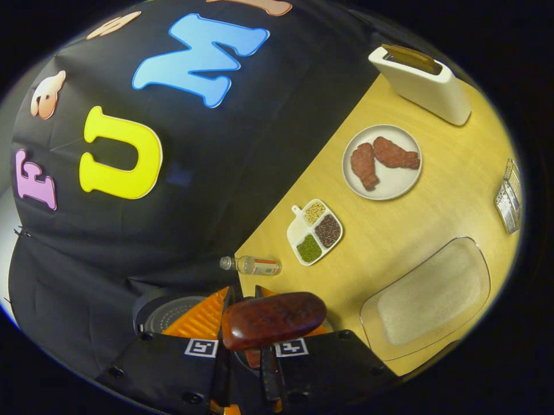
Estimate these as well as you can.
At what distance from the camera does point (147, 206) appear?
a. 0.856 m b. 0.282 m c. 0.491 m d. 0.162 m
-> c. 0.491 m
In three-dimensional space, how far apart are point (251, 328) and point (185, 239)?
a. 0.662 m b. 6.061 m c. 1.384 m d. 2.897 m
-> a. 0.662 m
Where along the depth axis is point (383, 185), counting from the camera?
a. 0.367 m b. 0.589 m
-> a. 0.367 m
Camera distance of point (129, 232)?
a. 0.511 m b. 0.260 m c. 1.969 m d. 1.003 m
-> a. 0.511 m
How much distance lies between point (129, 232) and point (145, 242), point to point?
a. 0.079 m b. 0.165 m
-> a. 0.079 m
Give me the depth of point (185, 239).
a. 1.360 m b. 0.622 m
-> b. 0.622 m
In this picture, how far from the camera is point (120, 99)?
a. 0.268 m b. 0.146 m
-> a. 0.268 m
